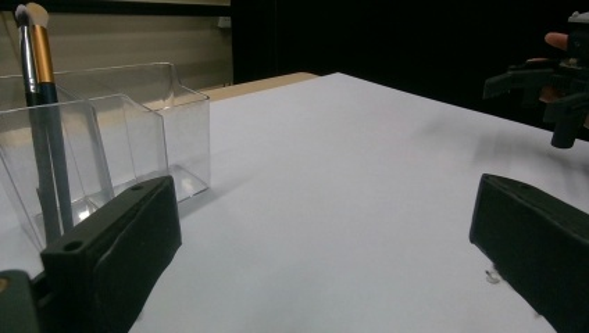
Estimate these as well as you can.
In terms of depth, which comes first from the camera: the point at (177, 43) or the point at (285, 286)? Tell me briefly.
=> Going with the point at (285, 286).
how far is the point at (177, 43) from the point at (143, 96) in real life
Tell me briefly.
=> Approximately 157.6 centimetres.
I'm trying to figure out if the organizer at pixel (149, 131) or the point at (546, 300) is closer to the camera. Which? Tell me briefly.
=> Going with the point at (546, 300).
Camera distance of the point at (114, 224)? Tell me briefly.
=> 6.4 centimetres or so.
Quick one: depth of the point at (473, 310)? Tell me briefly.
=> 20.2 centimetres, roughly.
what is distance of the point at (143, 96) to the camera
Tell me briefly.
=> 25.1 centimetres from the camera.
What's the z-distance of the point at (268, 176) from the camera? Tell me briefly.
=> Approximately 30.9 centimetres.
